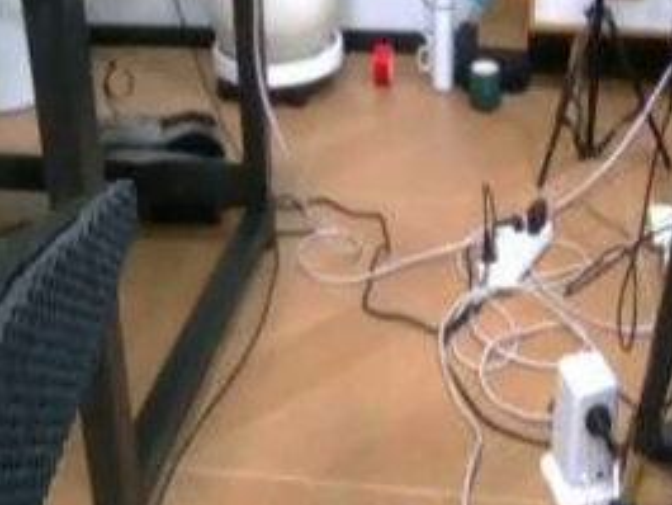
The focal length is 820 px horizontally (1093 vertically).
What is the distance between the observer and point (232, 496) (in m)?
1.270

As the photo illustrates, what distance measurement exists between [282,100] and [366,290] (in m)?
0.892

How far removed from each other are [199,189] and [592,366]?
0.916 m

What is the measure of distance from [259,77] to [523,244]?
60.5 cm

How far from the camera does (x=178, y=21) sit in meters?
2.747

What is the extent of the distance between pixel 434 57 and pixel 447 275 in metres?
0.869

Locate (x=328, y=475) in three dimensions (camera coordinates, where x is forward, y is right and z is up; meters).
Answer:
(1.286, -0.006, -0.257)

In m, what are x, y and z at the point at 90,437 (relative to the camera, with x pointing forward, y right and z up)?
(1.107, -0.316, -0.180)

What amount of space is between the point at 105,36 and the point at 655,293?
195.5 cm

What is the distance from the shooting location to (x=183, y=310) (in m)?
1.644

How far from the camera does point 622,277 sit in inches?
64.55

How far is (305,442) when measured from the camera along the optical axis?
1.341 meters

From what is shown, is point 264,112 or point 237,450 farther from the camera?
point 264,112

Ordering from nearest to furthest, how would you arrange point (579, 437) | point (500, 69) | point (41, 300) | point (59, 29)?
point (41, 300), point (59, 29), point (579, 437), point (500, 69)

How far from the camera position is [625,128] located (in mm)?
2177

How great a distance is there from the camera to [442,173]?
202.8 centimetres

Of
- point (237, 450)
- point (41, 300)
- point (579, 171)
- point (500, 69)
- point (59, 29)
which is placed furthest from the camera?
point (500, 69)

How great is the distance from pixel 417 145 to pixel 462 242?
0.420 metres

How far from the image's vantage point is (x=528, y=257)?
1.680m

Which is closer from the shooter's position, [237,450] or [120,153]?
[237,450]

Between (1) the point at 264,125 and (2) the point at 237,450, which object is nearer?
(2) the point at 237,450

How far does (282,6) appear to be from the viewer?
2.259 meters

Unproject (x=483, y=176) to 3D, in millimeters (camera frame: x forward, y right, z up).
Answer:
(2000, 371, 142)
